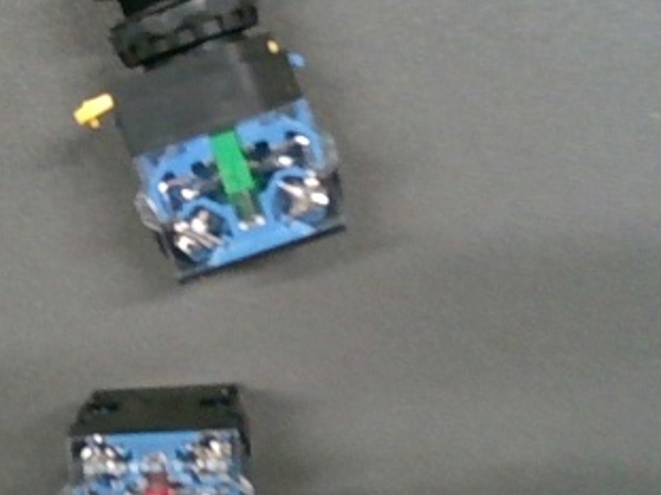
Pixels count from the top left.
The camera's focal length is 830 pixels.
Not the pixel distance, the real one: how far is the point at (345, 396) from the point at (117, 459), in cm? 5.4 centimeters
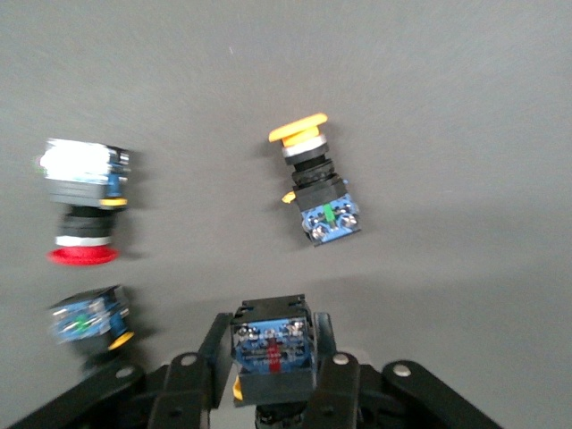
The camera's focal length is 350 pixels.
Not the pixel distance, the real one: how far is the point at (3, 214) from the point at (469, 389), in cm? 37.2 centimeters
